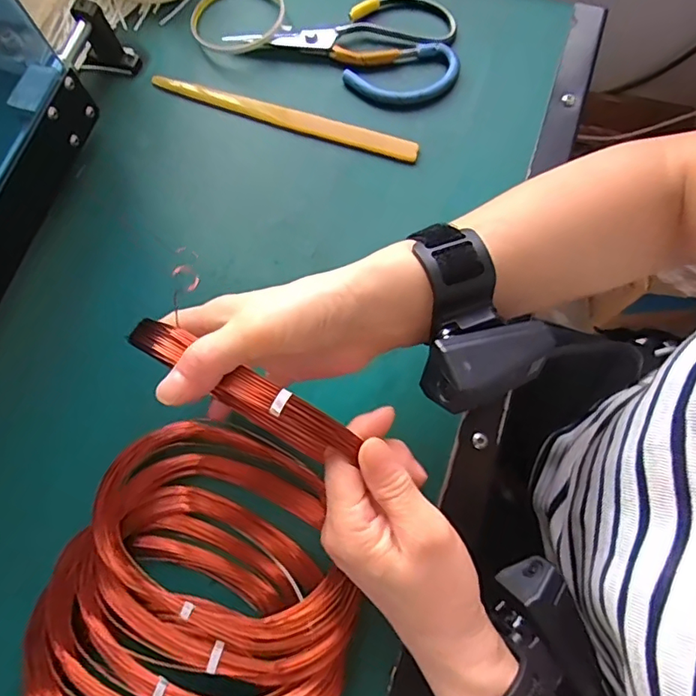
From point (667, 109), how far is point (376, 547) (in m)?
1.359

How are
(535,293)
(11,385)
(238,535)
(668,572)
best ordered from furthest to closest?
(11,385)
(238,535)
(535,293)
(668,572)

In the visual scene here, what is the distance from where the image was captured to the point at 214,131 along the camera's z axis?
42.7cm

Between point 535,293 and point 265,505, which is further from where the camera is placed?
point 265,505

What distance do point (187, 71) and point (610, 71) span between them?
4.611 feet

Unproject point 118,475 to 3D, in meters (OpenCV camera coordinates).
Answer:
(-0.147, 0.082, 0.340)

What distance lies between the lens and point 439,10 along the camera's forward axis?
442mm

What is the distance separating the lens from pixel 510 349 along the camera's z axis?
0.865ft

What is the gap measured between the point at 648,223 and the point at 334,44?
0.970 ft

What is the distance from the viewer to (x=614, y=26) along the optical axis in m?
1.236

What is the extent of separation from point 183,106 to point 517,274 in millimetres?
316

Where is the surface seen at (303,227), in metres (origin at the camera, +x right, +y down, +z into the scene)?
(-0.034, -0.093, 0.400)

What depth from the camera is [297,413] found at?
0.248 m

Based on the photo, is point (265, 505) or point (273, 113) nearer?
point (265, 505)

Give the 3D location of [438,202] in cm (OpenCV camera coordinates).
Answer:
(7.1, -11.3, 40.6)

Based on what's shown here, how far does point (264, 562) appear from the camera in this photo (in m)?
0.334

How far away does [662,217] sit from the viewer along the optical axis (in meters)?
0.274

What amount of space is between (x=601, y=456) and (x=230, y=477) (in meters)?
0.230

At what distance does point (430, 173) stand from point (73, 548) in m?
0.359

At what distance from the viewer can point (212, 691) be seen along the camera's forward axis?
0.299 meters

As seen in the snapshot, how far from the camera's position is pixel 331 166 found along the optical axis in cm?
41.1

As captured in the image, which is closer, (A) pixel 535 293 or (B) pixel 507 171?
(A) pixel 535 293

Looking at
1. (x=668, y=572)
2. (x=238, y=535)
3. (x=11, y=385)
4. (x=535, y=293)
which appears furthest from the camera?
(x=11, y=385)
